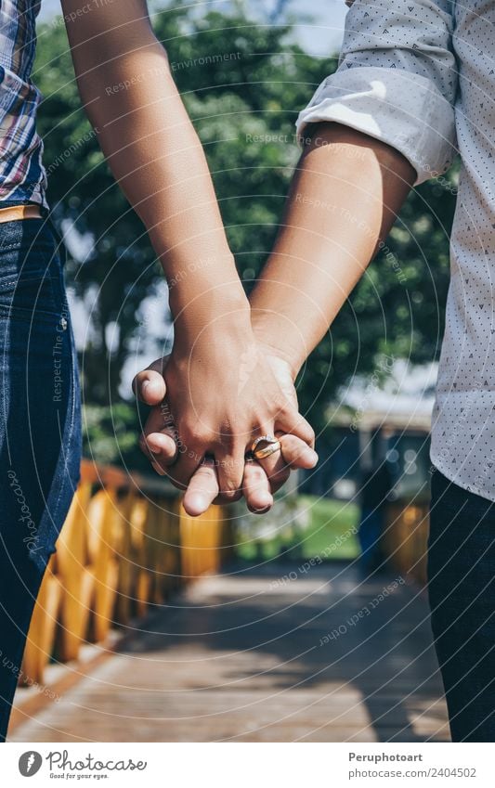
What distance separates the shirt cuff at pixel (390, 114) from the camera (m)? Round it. Around 1.4m
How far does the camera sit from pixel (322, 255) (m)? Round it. Around 1.3m
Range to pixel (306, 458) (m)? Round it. Around 1.3m
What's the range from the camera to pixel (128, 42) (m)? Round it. Around 1.3m
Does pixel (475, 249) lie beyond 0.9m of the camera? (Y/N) Y
